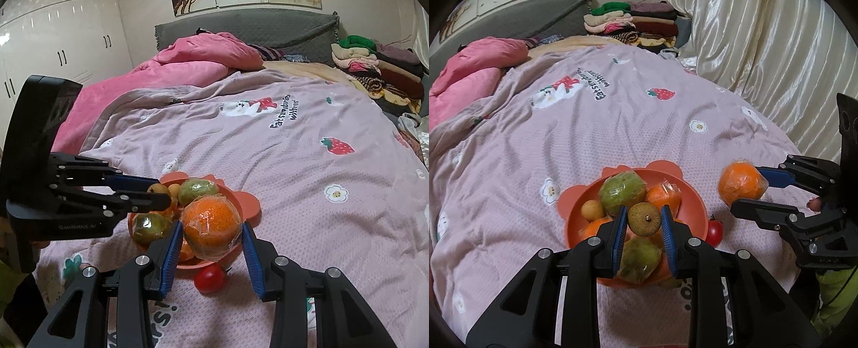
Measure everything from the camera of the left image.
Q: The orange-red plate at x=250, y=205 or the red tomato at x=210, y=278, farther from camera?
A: the orange-red plate
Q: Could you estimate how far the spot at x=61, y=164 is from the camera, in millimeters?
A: about 133 mm
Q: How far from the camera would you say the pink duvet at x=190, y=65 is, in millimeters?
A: about 650 mm
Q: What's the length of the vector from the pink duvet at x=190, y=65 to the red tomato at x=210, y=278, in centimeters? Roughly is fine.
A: about 74 cm
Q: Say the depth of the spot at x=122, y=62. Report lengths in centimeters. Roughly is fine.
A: about 211 cm
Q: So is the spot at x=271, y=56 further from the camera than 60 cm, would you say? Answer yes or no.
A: yes
